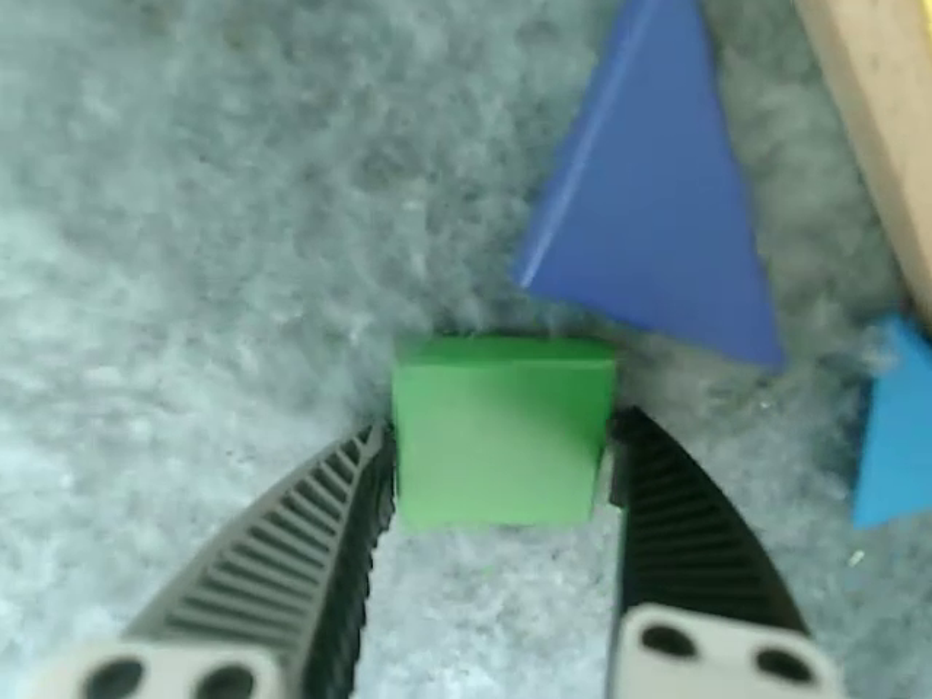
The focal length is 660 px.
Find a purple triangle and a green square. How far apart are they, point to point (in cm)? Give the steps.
Purple triangle: at (654, 220), depth ≈ 9.5 cm
Green square: at (501, 430), depth ≈ 11.0 cm
Gap across the image ≈ 3.8 cm
Depth gap = 11.0 - 9.5 = 1.5 cm
Distance = √(gap across the image² + depth gap²) = √(3.8² + 1.5²) = 4.1 cm
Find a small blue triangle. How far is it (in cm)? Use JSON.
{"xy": [891, 436], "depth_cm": 11.7}
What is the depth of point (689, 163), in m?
0.091
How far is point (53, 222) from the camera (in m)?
0.096
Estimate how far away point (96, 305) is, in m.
0.103
